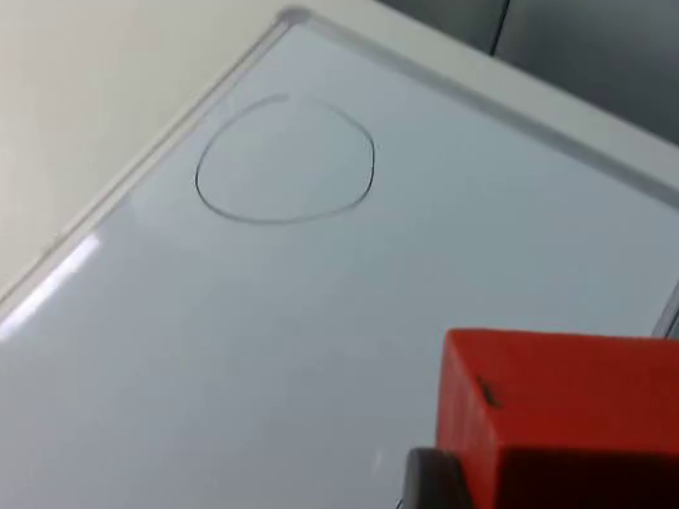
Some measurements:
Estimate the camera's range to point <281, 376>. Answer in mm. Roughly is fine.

The camera sees point <281, 376> at a depth of 498 millimetres.

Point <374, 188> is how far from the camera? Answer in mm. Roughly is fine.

Seen from the camera, point <374, 188> lies at a depth of 582 millimetres.

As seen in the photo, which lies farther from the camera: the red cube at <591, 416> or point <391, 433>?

Of the red cube at <591, 416> and point <391, 433>, the more distant from the viewpoint is point <391, 433>.

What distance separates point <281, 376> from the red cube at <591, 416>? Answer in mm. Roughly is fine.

The vector from point <281, 376> to the red cube at <591, 416> has a length of 412 millimetres.

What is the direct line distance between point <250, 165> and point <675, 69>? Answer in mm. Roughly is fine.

In the real scene, point <250, 165> and point <675, 69> are separated by 358 millimetres, point to point.

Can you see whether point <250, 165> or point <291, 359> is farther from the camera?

From the camera's viewpoint, the farther of point <250, 165> and point <291, 359> is point <250, 165>.

